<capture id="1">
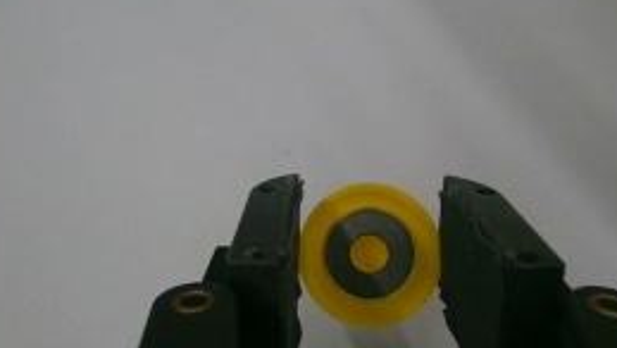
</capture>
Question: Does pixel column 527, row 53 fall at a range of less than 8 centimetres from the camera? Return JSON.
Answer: {"estimate": false}

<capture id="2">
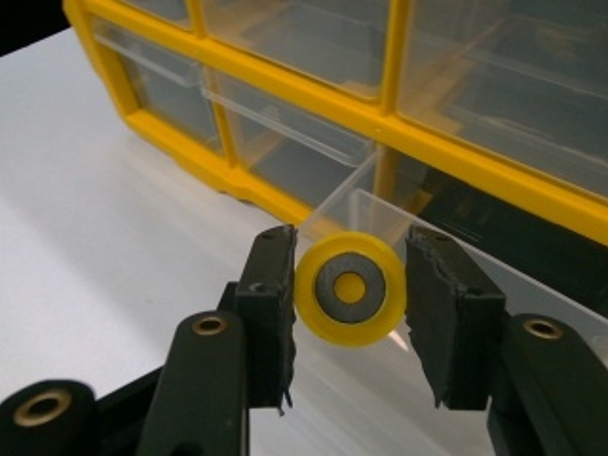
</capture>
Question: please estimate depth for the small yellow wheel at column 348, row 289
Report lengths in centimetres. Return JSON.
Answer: {"estimate_cm": 8.6}

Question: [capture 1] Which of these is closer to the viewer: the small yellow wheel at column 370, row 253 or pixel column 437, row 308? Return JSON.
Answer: {"estimate": "small yellow wheel at column 370, row 253"}

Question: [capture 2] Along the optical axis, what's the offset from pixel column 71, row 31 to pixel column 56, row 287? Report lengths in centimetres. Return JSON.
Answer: {"estimate_cm": -24.9}

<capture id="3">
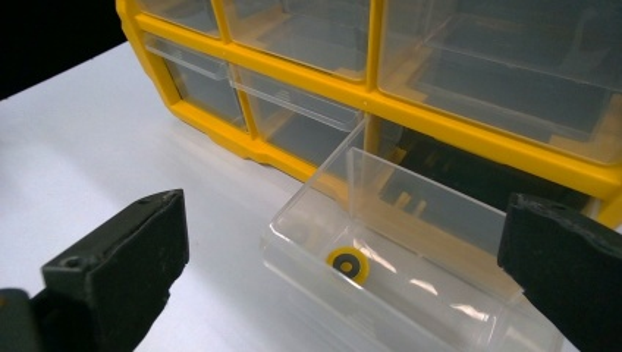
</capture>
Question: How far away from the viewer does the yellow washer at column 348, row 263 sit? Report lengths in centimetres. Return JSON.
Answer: {"estimate_cm": 21.2}

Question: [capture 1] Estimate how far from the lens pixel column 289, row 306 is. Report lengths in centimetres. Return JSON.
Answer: {"estimate_cm": 7.8}

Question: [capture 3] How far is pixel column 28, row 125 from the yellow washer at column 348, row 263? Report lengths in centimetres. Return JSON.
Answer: {"estimate_cm": 44.6}

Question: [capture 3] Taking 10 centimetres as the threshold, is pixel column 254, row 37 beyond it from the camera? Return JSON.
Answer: {"estimate": true}

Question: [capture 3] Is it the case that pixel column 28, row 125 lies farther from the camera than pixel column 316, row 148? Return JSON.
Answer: {"estimate": true}

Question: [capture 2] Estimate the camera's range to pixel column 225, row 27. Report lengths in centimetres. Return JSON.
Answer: {"estimate_cm": 21.5}

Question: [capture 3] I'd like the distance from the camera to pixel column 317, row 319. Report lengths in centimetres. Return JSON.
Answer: {"estimate_cm": 21.9}

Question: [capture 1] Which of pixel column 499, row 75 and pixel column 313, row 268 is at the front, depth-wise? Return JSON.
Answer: {"estimate": "pixel column 313, row 268"}

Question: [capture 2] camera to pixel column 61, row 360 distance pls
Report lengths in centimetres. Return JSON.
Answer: {"estimate_cm": 24.2}

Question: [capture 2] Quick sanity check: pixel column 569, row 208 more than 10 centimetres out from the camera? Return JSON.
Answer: {"estimate": true}

